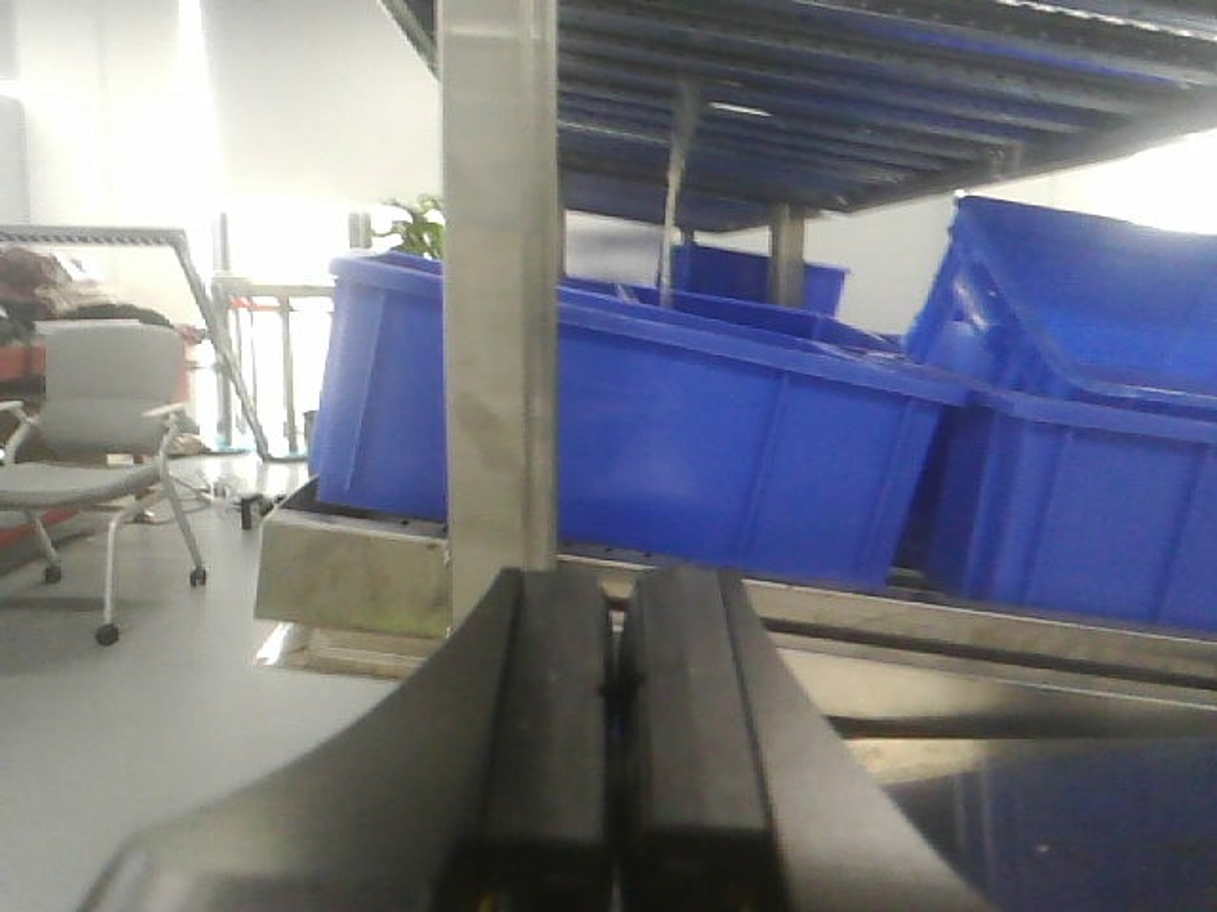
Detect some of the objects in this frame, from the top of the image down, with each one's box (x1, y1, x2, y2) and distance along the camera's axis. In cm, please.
- blue plastic bin: [905, 198, 1217, 414]; 94.2 cm
- blue plastic bin: [314, 258, 964, 585]; 66.5 cm
- blue plastic bin: [924, 391, 1217, 629]; 64.5 cm

